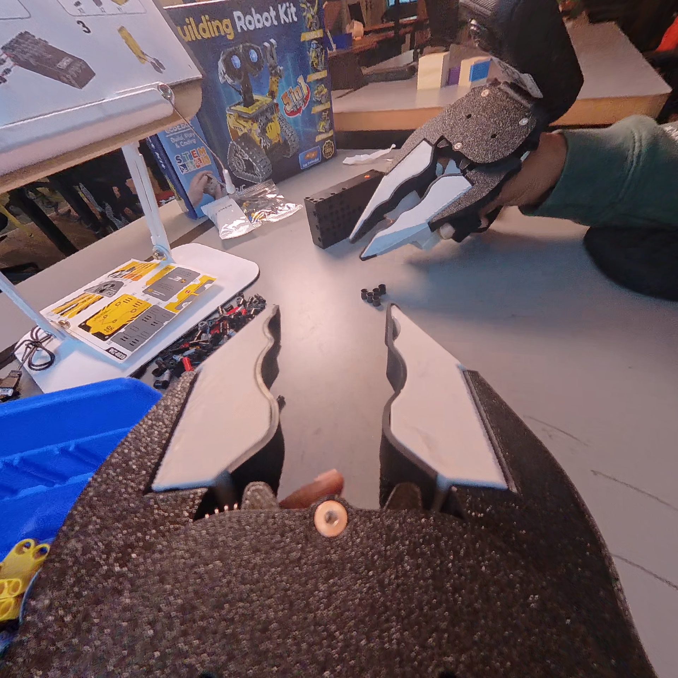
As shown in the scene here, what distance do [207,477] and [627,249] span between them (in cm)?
35.3

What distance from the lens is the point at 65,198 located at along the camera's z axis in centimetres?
153.7

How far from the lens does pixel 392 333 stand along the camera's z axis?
127mm

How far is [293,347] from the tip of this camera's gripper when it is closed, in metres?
0.107

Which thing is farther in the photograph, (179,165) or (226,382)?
(179,165)

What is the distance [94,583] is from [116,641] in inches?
0.52

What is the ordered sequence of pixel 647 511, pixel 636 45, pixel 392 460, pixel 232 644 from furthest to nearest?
1. pixel 636 45
2. pixel 647 511
3. pixel 392 460
4. pixel 232 644

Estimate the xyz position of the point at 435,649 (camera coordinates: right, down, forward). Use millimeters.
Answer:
(13, 42, 38)

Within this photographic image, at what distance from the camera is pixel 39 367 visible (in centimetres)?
26.3

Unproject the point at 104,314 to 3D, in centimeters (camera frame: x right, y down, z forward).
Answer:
(-24.4, -2.6, 29.6)

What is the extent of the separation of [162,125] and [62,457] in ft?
0.904

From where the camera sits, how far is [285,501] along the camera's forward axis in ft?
0.545

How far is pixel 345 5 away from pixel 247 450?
4.907 meters

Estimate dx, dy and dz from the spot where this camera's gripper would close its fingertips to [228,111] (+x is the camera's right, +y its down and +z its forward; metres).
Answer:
(-0.163, -0.321, 0.267)

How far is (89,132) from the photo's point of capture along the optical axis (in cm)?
19.7

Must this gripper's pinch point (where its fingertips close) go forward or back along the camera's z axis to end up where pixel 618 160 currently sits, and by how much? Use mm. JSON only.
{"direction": "forward", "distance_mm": 72}

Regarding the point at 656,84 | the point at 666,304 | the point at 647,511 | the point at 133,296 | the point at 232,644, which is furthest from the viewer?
the point at 656,84

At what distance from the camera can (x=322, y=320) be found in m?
0.267

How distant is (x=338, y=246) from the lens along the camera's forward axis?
1.157 ft

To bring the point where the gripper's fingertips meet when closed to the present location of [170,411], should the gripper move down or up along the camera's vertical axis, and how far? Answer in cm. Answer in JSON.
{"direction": "down", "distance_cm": 3.4}

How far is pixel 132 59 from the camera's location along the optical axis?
0.224m

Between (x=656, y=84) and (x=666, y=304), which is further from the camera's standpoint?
(x=656, y=84)

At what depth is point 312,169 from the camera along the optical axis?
56.1 centimetres

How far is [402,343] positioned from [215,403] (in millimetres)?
67

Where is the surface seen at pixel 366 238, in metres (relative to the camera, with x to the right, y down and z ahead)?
(0.034, -0.126, 0.355)

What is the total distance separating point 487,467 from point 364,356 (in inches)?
6.60

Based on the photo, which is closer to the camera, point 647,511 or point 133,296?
point 647,511
